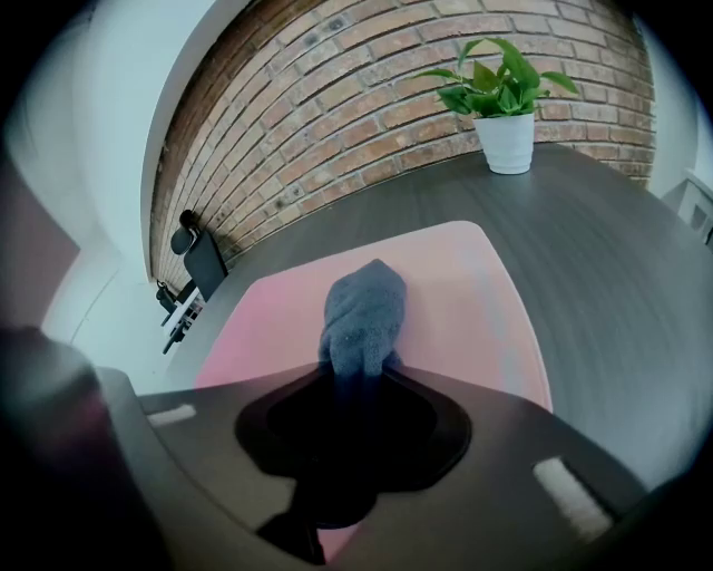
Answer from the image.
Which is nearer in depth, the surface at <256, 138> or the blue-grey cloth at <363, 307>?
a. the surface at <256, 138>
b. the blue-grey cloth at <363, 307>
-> b
